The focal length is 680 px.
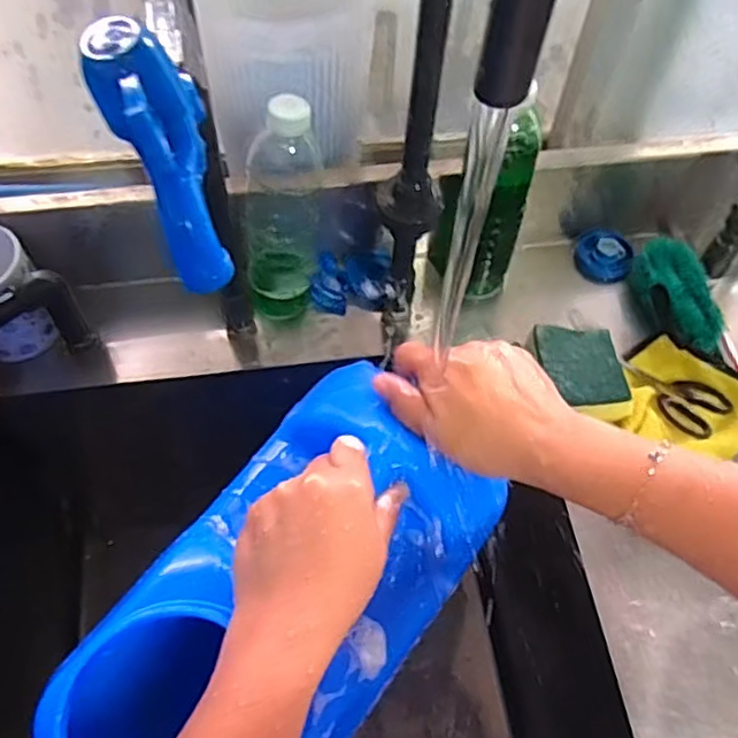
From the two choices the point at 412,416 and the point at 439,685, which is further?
the point at 439,685

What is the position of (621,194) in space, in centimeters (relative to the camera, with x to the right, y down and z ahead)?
(24.6, -16.7, 69.0)

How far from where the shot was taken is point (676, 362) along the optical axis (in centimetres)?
63.6

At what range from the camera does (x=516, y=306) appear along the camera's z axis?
978 mm

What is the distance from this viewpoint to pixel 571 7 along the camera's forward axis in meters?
0.667

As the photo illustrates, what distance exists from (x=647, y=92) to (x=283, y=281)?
0.411 meters

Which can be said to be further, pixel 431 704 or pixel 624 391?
pixel 431 704

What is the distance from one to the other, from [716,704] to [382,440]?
32.4 cm

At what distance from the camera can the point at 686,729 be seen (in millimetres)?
475

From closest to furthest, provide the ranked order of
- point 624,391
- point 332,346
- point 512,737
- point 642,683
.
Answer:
1. point 642,683
2. point 624,391
3. point 332,346
4. point 512,737

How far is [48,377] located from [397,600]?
404 mm

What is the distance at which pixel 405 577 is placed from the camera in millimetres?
436

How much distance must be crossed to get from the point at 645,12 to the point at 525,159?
0.657 ft

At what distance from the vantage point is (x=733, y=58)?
69.3 centimetres

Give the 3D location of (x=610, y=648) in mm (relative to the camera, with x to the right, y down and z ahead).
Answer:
(183, 213, 505)

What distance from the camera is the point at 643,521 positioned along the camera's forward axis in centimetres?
35.3

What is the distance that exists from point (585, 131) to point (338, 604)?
0.574 m

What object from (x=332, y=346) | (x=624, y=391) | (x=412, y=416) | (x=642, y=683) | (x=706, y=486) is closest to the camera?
(x=706, y=486)

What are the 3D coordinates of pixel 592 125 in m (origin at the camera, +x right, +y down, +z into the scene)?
(0.225, -0.242, 0.718)

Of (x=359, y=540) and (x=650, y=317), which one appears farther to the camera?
(x=650, y=317)

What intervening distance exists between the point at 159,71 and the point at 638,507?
29.5 centimetres

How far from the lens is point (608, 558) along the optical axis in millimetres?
538

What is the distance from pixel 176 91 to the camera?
0.240m
